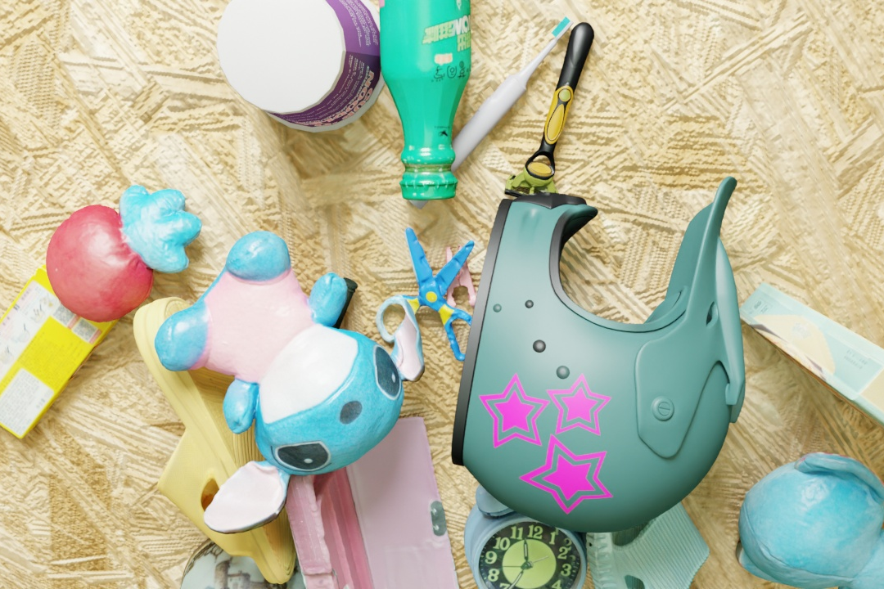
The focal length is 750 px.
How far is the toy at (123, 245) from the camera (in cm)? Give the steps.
Opposite edges: (51, 287), (185, 198)
Actual size ~ 13.2 cm
Size in pixels = sqrt((185 - 51)**2 + (287 - 198)**2) = 161 px
Distance from the camera = focal length * actual size / size in pixels = 750 * 13.2 / 161 = 61.5 cm
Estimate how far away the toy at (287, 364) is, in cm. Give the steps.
Opposite edges: (214, 531), (405, 350)
Actual size ~ 20.5 cm
Size in pixels = sqrt((405 - 214)**2 + (531 - 350)**2) = 263 px
Distance from the camera = focal length * actual size / size in pixels = 750 * 20.5 / 263 = 58.5 cm
